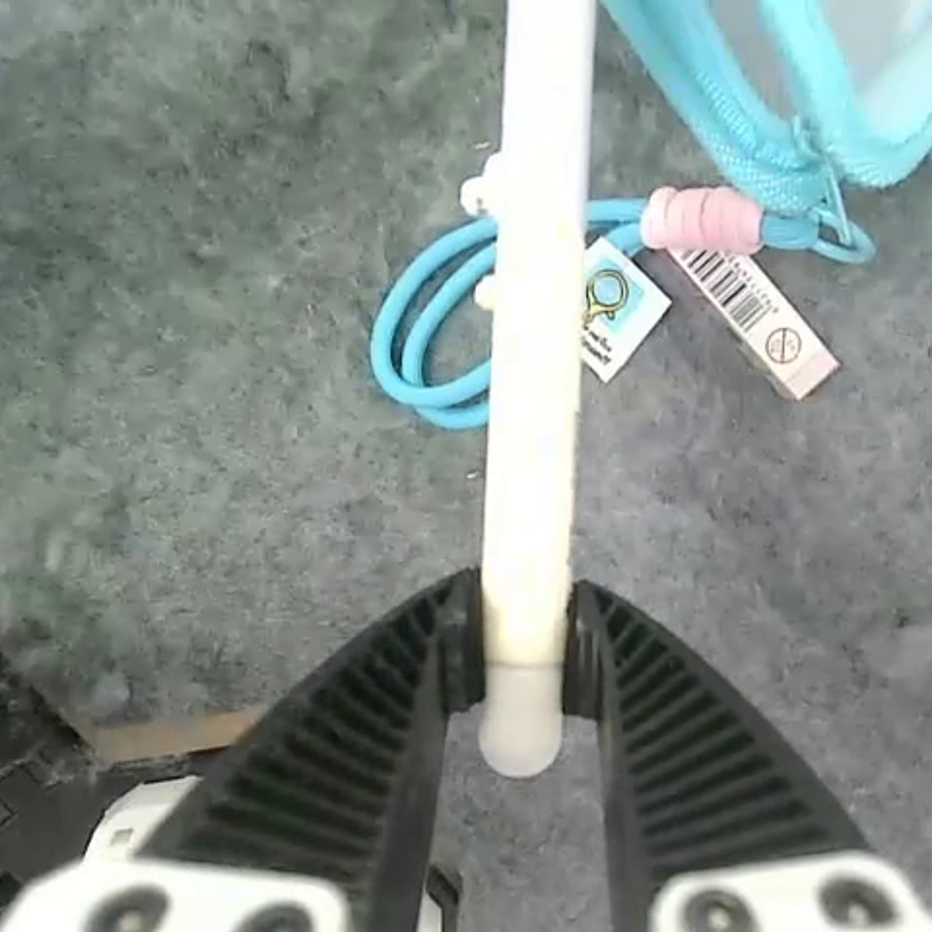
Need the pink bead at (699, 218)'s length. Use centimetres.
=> 3.3 centimetres.
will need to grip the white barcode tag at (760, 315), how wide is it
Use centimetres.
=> I'd put it at 1.7 centimetres.
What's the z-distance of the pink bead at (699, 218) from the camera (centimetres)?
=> 22.6 centimetres from the camera.
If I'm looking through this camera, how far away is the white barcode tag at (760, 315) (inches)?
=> Its depth is about 9.5 inches.
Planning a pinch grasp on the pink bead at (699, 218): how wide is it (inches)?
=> Approximately 0.6 inches.
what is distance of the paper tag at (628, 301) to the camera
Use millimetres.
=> Around 246 millimetres.
